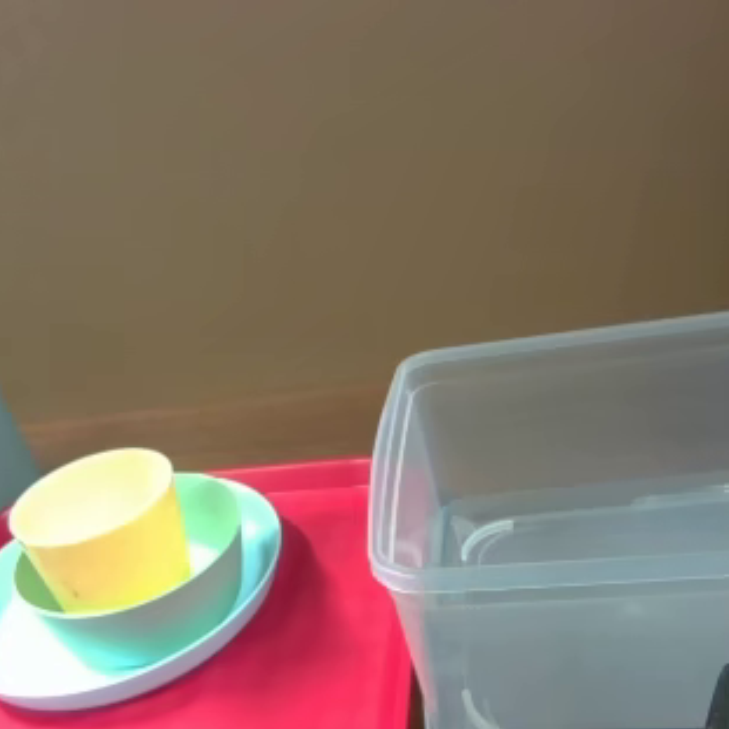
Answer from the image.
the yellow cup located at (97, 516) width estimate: 6.7 cm.
